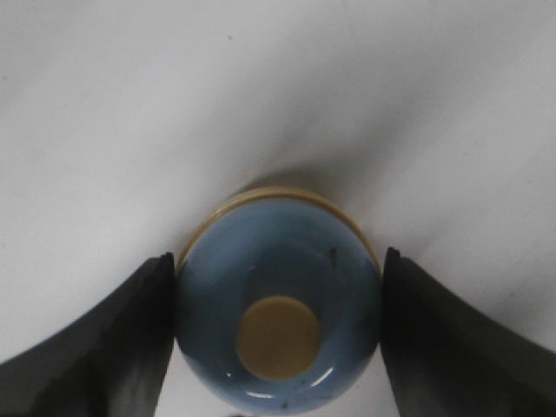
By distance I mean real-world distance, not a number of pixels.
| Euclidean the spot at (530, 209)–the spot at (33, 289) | 18.4 cm |
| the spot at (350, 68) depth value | 15.8 cm |
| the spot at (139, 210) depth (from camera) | 15.8 cm |
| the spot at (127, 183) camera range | 15.8 cm |
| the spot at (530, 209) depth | 15.6 cm |
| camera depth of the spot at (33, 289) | 15.8 cm |
